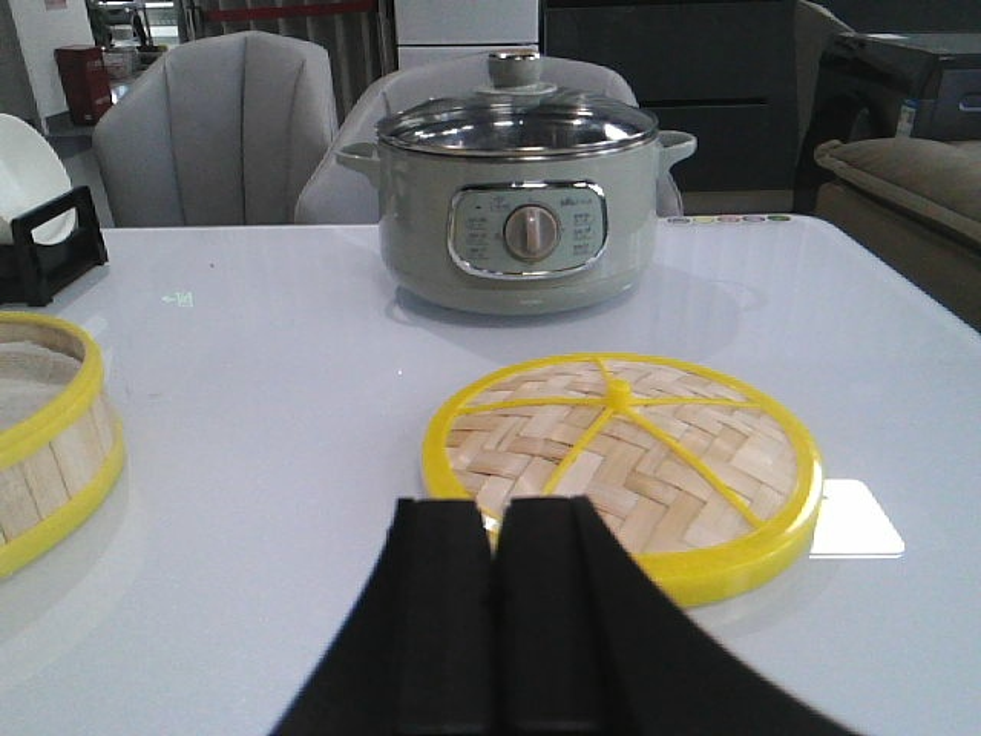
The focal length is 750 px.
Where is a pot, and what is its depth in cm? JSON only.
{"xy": [518, 184], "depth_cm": 55.0}
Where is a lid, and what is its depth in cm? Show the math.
Position in the image: (696, 468)
Edges: (452, 398), (813, 529)
Size in pixels = sqrt((813 - 452)^2 + (529 - 398)^2) = 384 px
Actual size: about 21.4 cm
Depth = focal length * actual size / size in pixels = 750 * 21.4 / 384 = 41.8 cm
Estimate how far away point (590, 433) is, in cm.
40.2
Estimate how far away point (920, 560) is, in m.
0.37
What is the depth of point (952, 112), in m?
1.65
